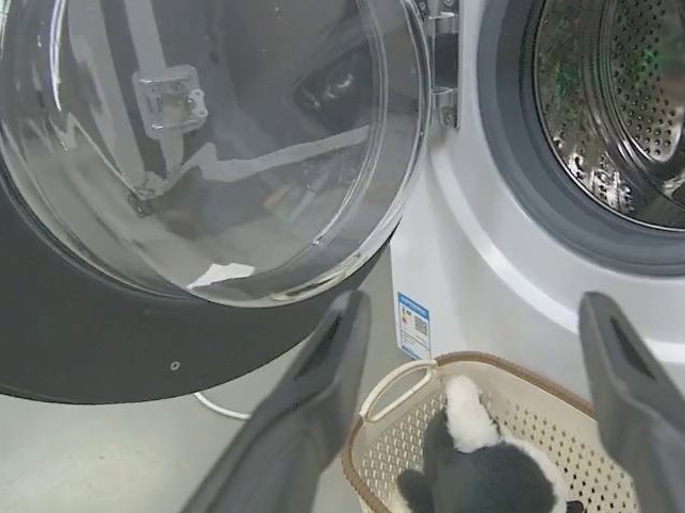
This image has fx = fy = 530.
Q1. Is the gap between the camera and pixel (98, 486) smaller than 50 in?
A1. yes

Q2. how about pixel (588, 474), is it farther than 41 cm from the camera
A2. yes

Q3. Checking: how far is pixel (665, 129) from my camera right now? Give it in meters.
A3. 0.701 m

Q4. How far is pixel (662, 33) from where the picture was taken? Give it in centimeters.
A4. 64.9 cm

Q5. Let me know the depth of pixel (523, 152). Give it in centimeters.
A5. 52.6 cm

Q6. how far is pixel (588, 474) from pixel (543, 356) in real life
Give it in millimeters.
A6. 143 mm

